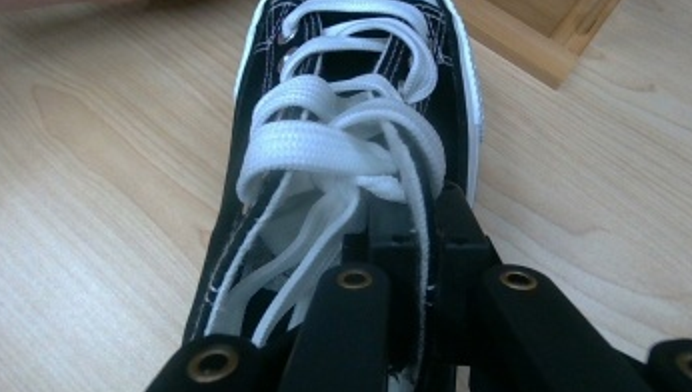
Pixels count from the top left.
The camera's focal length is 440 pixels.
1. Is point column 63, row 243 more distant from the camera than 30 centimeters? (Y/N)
N
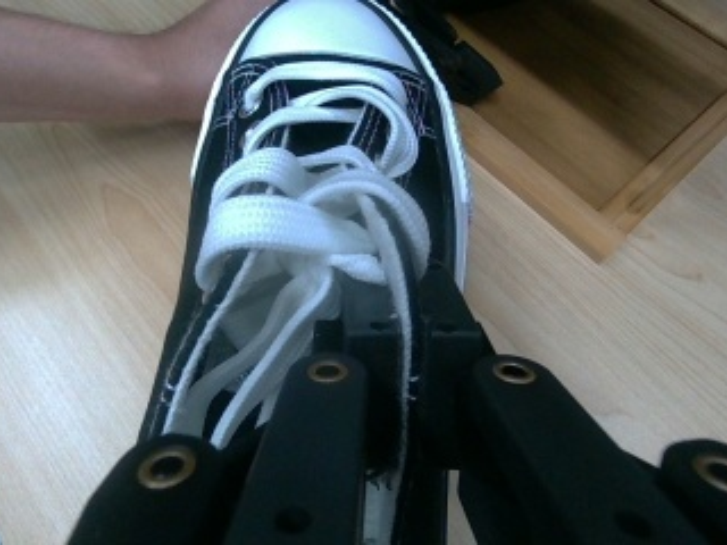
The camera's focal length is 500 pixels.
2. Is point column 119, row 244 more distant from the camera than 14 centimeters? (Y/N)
Y
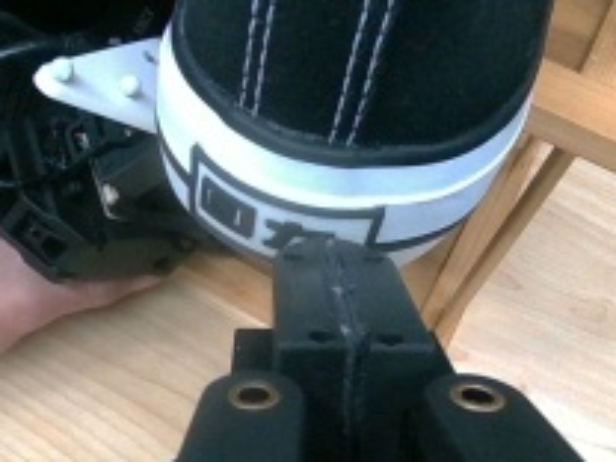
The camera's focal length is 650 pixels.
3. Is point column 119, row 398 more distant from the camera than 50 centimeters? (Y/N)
N
